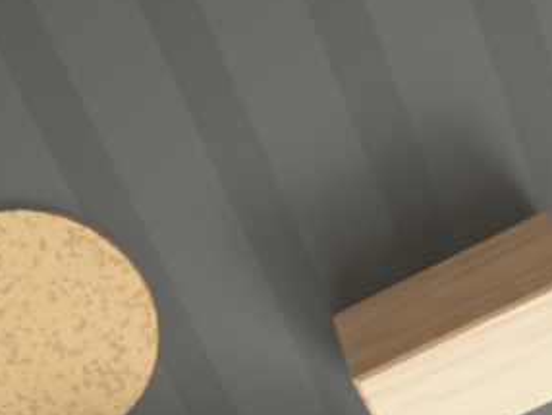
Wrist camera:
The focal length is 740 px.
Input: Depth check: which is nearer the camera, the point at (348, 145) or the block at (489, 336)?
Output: The block at (489, 336).
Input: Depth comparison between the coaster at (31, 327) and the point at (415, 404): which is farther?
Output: The coaster at (31, 327).
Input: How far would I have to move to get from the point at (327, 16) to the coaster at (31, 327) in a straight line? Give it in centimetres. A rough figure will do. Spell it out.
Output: Sixteen centimetres.
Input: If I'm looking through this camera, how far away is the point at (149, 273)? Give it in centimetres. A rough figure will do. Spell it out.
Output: Twenty-seven centimetres.
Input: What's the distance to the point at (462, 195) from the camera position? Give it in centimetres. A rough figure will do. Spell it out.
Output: Twenty-seven centimetres.
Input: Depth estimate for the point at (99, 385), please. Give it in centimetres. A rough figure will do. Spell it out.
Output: Twenty-eight centimetres.
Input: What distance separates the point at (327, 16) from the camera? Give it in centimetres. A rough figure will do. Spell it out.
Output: Twenty-six centimetres.
